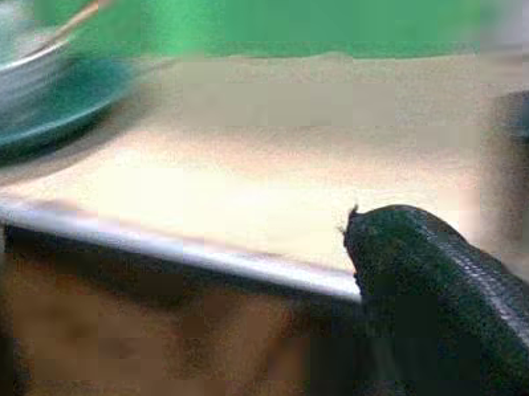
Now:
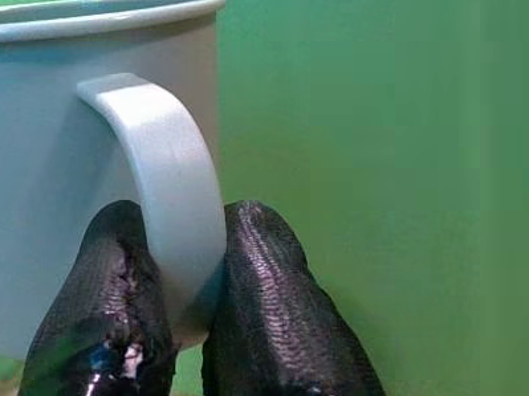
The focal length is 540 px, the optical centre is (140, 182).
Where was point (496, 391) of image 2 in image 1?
[371, 36]
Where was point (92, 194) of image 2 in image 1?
out of view
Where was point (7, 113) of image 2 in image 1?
out of view
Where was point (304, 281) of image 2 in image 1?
on the gripper
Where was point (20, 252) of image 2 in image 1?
out of view
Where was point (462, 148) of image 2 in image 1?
out of view
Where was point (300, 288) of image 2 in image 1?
on the gripper
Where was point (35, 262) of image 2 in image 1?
out of view
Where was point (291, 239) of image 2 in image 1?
on the gripper
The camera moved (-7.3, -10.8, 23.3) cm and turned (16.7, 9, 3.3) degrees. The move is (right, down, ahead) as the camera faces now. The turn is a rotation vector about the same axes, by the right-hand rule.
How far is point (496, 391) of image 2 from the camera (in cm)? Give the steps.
In image 1: (371, 36)
Lens distortion: small
Without the rotation = (371, 36) rotated by (-16.7, -9, -3.3) degrees = (266, 191)
Disparity in x = 266 − 496 = -230 px
Pixels from centre = 266 − 140 = 126 px
Depth = (focal length × move right − pixels from centre × move ahead) ÷ disparity = (540 × (-7.3) − 126 × 23.3) ÷ (-230) = (-3942 − 2935.8) ÷ (-230) = -6877.8 ÷ (-230) = 29.9 cm
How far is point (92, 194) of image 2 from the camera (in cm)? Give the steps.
In image 1: out of view, so can't triangulate
Estimated depth ≈ 11.0 cm
